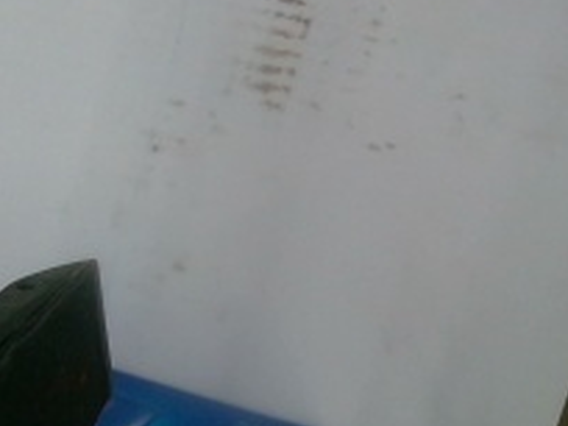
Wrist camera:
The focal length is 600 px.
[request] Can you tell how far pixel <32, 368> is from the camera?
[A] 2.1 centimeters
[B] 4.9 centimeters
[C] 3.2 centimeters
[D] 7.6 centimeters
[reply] D
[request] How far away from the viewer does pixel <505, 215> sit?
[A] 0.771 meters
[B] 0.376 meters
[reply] B
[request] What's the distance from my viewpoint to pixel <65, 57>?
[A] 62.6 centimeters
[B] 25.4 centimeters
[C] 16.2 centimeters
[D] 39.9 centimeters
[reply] D
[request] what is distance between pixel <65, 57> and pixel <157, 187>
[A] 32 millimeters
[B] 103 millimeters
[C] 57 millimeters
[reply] B
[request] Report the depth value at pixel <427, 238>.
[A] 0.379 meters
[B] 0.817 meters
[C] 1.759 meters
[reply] A
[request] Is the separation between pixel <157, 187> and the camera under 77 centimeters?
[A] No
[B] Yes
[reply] B
